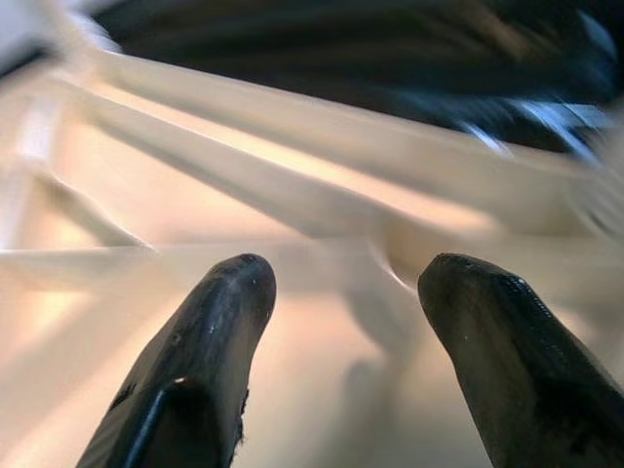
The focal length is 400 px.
I'm trying to figure out if the point at (x=370, y=375) or the point at (x=537, y=349) is closer to the camera. Which? Return JSON.
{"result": "point at (x=537, y=349)"}
Does the gap between the lens and the point at (x=17, y=176) exceed 50 cm? Return JSON.
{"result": false}
please estimate depth for the point at (x=45, y=102)
In cm, please. Return JSON.
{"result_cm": 27.8}
Okay, how far behind the point at (x=524, y=334) does the point at (x=47, y=141) sit in cm? Return JSON.
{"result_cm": 18.2}
depth of the point at (x=329, y=379)
In cm, please. Return JSON.
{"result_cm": 11.9}
The point at (x=537, y=349) to the point at (x=370, y=375), how far in cm? Return JSON.
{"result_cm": 6.5}
Between the point at (x=17, y=176) and the point at (x=524, y=334), what's the distance in cm? Return JSON.
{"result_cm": 26.3}
